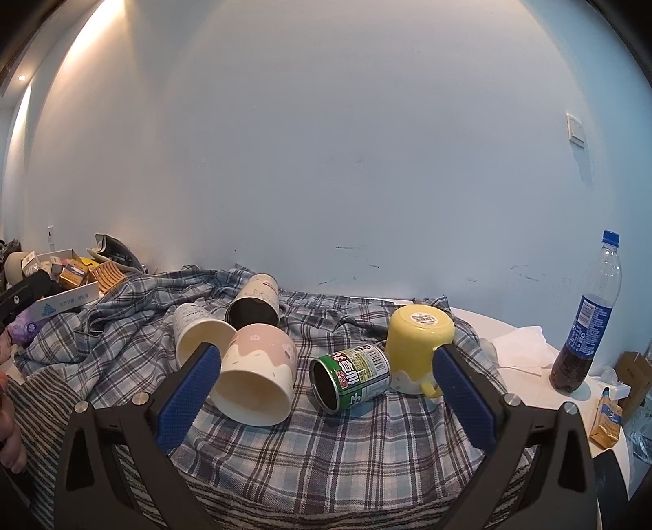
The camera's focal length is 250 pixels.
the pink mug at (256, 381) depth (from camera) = 204 mm
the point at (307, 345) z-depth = 376 mm
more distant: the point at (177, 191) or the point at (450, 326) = the point at (177, 191)
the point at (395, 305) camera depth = 463 mm
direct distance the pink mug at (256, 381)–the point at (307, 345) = 176 mm
